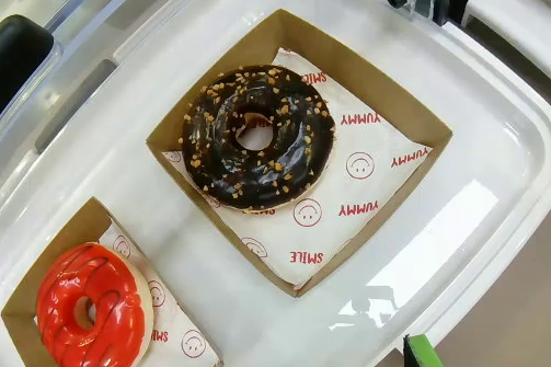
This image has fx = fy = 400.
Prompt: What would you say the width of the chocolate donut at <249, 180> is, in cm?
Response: About 9.5cm

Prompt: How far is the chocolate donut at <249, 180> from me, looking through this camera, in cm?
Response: About 23.5cm

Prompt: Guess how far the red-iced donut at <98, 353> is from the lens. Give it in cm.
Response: About 23.0cm

